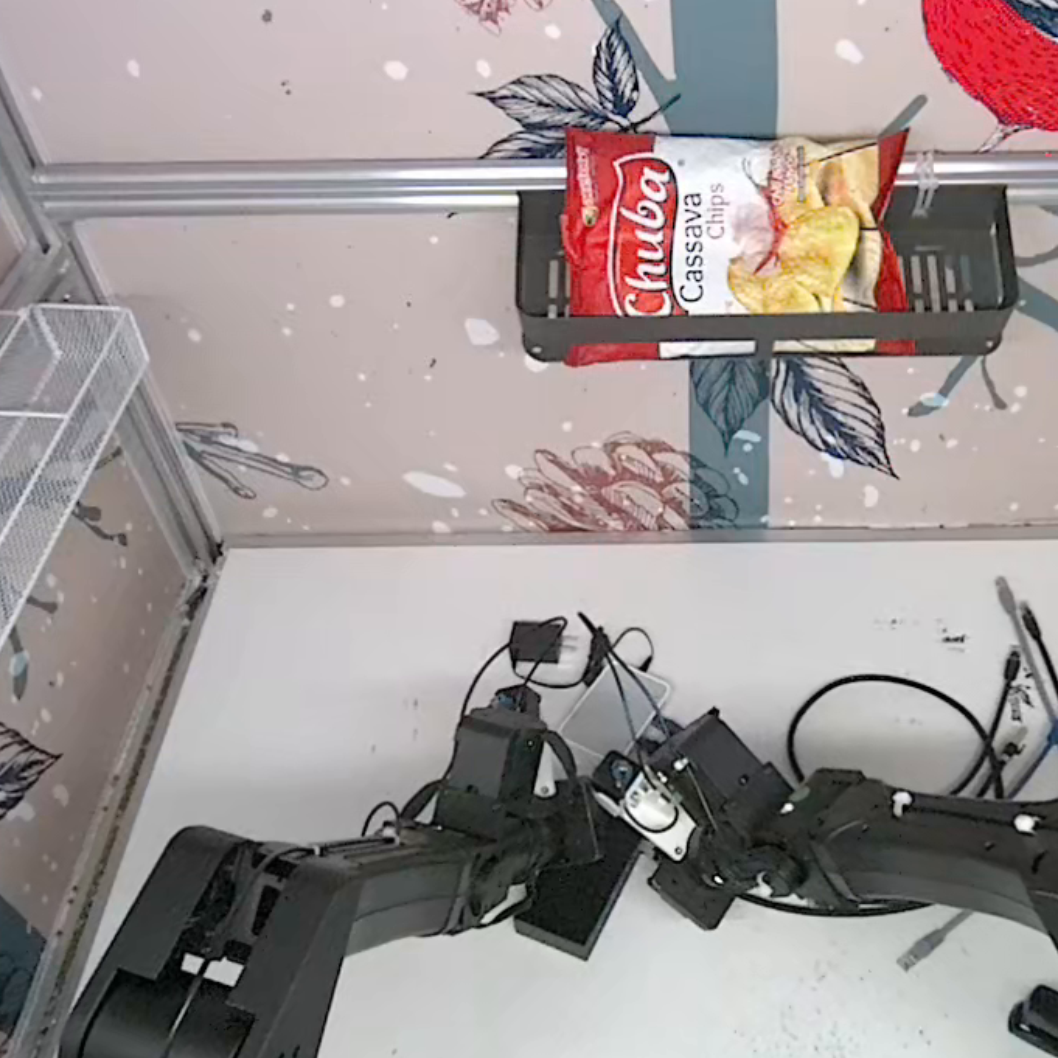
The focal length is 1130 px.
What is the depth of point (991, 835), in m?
0.601
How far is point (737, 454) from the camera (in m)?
1.229
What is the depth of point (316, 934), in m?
0.502
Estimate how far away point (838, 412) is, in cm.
119.2
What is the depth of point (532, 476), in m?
1.243
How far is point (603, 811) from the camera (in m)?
0.896
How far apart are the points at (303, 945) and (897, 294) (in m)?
0.705
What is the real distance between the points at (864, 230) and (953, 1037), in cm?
64.0
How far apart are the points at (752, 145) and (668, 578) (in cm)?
50.7
